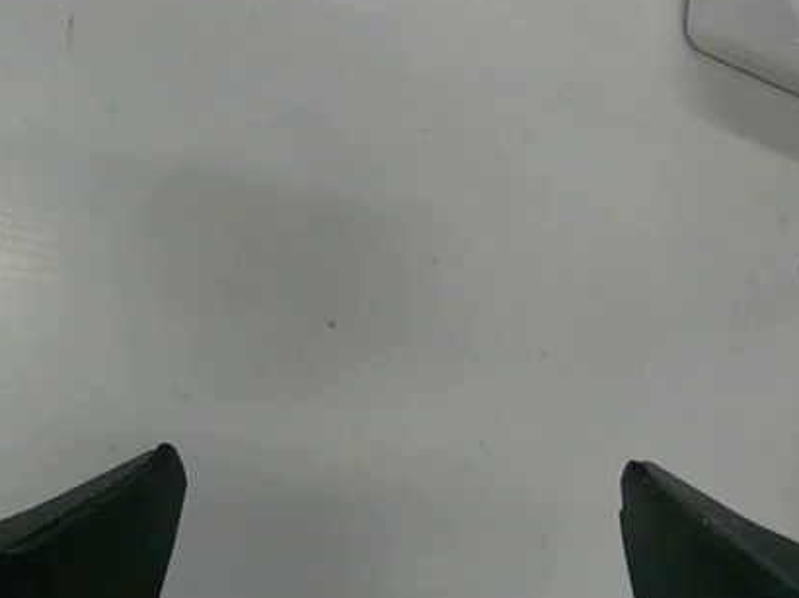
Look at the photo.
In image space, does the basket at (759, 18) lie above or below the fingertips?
above
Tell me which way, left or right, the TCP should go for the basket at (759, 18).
right
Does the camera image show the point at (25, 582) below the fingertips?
yes
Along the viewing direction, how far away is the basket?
0.413m
